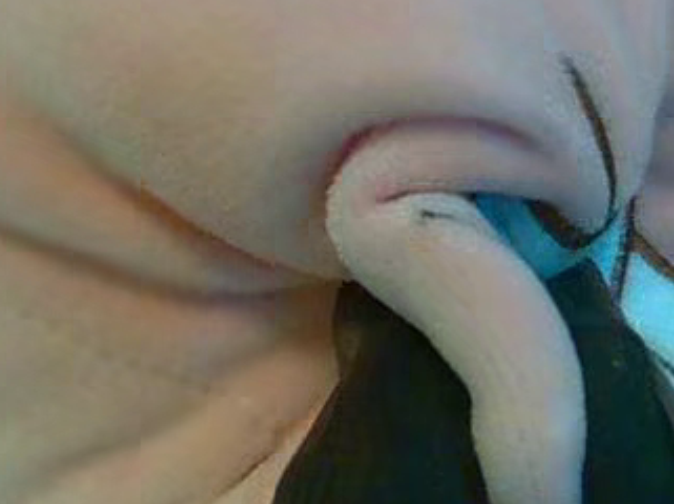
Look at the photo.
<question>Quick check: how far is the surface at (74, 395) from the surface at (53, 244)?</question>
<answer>About 2.2 cm.</answer>
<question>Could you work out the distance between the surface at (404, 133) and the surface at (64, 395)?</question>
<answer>About 6.2 cm.</answer>
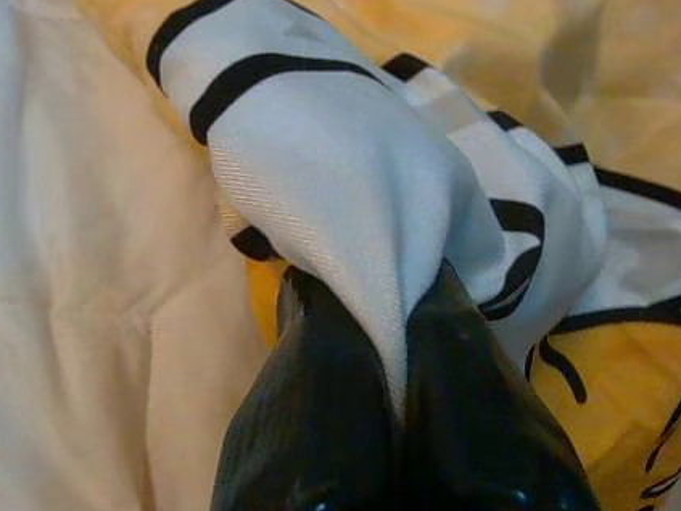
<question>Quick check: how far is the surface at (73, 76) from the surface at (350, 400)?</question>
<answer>About 15.8 cm.</answer>
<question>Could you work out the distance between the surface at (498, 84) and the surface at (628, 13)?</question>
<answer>About 6.3 cm.</answer>
